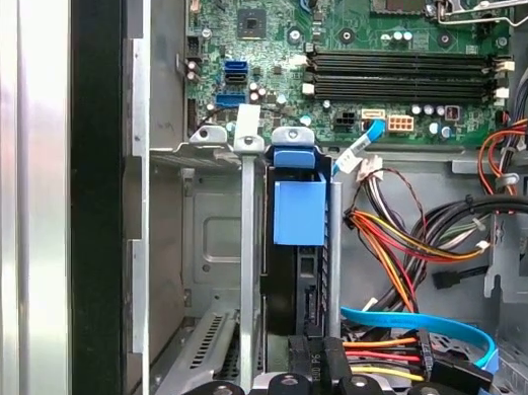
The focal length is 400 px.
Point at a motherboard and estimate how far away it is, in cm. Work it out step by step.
Pixel: (326, 38)
Edge pixels: (185, 49), (508, 49)
Span in pixels = 508 − 185 = 323 px
Real span ≈ 24.4 cm
Depth = focal length × real span / span in pixels = 400 × 24.4 / 323 = 30.2 cm
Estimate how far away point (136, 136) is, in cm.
15.3
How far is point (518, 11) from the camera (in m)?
0.29
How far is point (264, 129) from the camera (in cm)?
30.4
